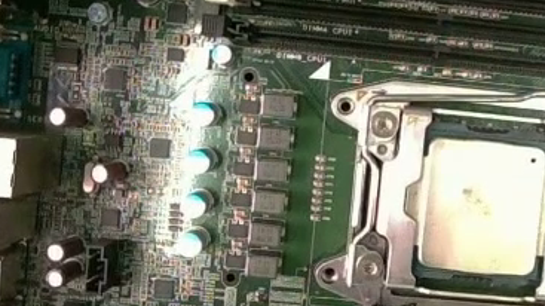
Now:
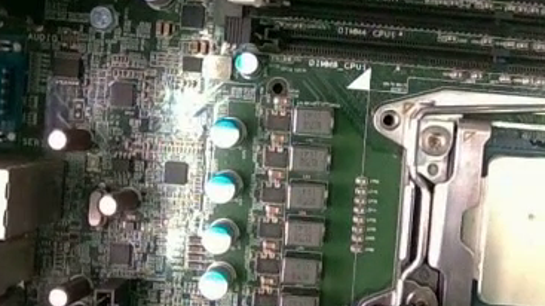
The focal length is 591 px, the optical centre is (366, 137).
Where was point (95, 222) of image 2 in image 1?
[89, 189]
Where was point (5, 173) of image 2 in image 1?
[13, 142]
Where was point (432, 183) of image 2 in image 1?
[381, 161]
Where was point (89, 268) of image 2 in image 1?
[83, 229]
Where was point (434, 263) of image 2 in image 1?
[381, 231]
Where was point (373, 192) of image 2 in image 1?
[330, 168]
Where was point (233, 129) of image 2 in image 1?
[209, 111]
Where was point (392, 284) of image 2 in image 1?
[346, 249]
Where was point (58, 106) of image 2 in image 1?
[59, 88]
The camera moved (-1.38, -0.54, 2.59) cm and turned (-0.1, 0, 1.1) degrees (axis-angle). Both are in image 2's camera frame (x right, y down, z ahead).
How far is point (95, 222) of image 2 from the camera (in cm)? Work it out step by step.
In image 1: (89, 189)
Lens distortion: small
Without the rotation = (89, 189) rotated by (0.1, 0, -1.1) degrees = (90, 193)
Disparity in y = 193 - 222 = -29 px
Pixels from centre = 193 - 137 = 56 px
Depth = (focal length * move down - pixels from centre * move ahead) / disparity = (591 * (-0.54) - 56 * 2.59) / (-29) = (-319.14 - 145.04) / (-29) = -464.18 / (-29) = 16.0 cm
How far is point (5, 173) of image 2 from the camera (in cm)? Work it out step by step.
In image 1: (13, 142)
Lens distortion: small
Without the rotation = (13, 142) rotated by (0.1, 0, -1.1) degrees = (13, 148)
Disparity in y = 148 - 173 = -25 px
Pixels from centre = 148 - 137 = 11 px
Depth = (focal length * move down - pixels from centre * move ahead) / disparity = (591 * (-0.54) - 11 * 2.59) / (-25) = (-319.14 - 28.49) / (-25) = -347.63 / (-25) = 13.9 cm
